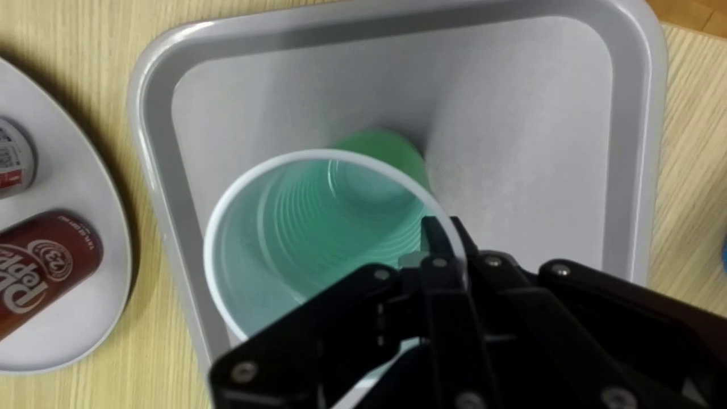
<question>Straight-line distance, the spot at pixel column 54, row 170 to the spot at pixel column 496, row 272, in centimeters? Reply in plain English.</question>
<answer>The spot at pixel column 54, row 170 and the spot at pixel column 496, row 272 sit about 31 cm from each other.</answer>
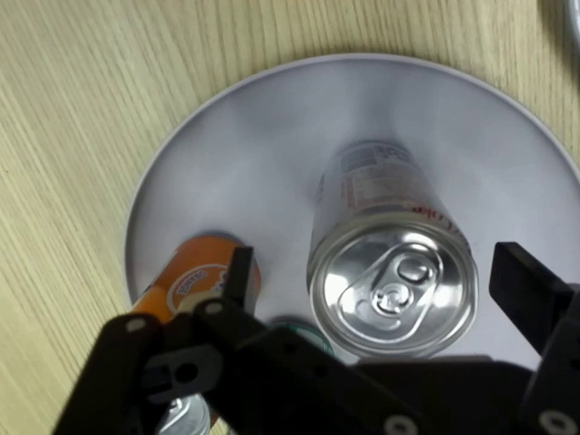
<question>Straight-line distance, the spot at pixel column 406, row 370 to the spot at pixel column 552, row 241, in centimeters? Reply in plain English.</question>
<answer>The spot at pixel column 406, row 370 and the spot at pixel column 552, row 241 sit about 19 cm from each other.</answer>
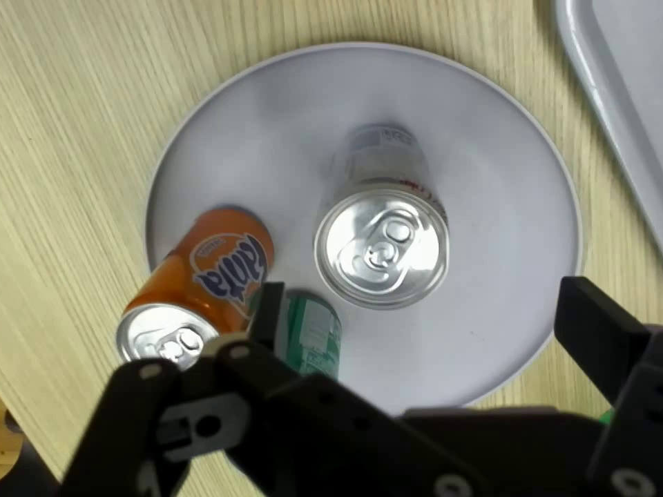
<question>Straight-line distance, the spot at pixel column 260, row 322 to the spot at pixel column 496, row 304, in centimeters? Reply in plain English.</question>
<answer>The spot at pixel column 260, row 322 and the spot at pixel column 496, row 304 sit about 24 cm from each other.</answer>
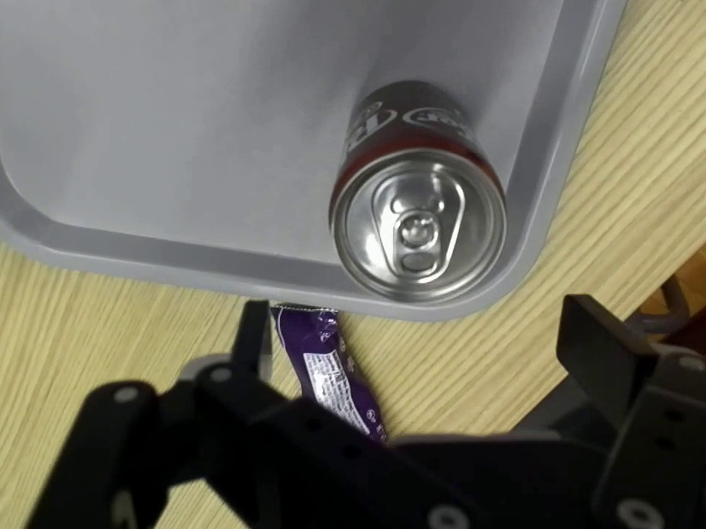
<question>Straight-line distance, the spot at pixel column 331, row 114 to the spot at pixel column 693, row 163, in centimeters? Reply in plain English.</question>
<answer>The spot at pixel column 331, row 114 and the spot at pixel column 693, row 163 sit about 17 cm from each other.</answer>
